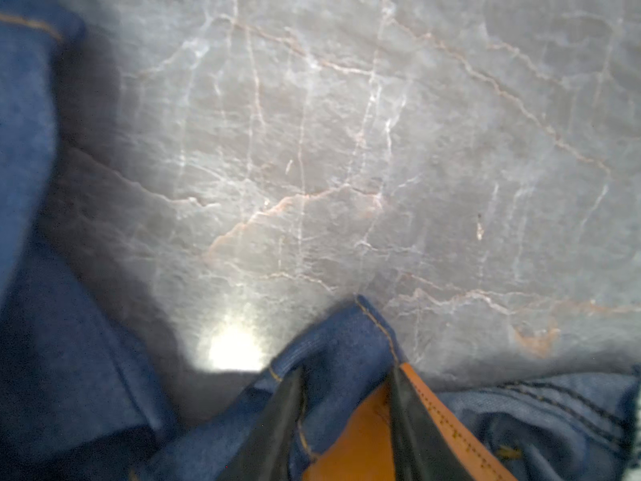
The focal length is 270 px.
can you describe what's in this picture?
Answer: it's a close view of blue denim fabric with an orange-tan piece, lying on a shiny grey veined surface, with dark blurry gripper tips at the bottom edge.
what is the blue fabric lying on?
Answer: it's lying on a grey, marble-looking surface with pale and rusty veins.
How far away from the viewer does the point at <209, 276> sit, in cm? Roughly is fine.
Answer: around 9 centimeters
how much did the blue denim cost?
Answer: i can't tell what it cost from a photo.
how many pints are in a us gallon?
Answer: 8 pints
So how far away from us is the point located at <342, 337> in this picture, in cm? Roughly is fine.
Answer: around 9 centimeters
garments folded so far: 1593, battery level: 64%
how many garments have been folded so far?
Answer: 1593 garments have been folded so far.
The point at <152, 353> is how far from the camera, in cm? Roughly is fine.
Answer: around 10 centimeters
